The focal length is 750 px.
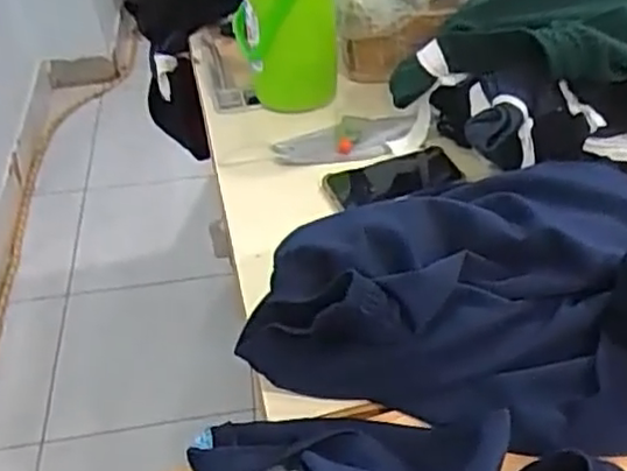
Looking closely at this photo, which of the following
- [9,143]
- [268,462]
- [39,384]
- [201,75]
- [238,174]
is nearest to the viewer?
[268,462]

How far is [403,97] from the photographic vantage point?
2.702 feet

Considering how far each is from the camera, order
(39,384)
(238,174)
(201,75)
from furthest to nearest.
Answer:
(39,384)
(201,75)
(238,174)

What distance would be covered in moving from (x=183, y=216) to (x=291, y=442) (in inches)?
58.77

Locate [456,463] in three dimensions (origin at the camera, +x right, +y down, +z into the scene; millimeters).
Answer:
(96, 154, 494)

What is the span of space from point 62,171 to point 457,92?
1.51 metres

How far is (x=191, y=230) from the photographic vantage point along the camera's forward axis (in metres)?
1.95

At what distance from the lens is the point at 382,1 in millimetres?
918

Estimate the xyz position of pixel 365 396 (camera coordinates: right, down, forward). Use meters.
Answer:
(0.042, 0.129, 0.595)

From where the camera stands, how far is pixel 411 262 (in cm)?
60.8

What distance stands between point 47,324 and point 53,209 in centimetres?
38.0

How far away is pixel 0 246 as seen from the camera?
1.83 m

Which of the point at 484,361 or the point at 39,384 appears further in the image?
the point at 39,384

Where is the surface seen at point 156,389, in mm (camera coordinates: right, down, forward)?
(-312, 314, 1571)

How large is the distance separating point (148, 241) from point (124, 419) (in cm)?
54.3

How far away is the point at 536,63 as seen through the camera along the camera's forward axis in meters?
0.73

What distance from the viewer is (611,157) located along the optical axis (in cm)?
78.5

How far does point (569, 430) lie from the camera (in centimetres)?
54.2

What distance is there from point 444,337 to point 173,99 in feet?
2.33

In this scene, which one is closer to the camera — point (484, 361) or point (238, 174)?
point (484, 361)

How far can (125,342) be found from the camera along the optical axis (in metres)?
1.68

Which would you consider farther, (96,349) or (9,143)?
(9,143)

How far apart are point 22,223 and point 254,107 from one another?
1.19m
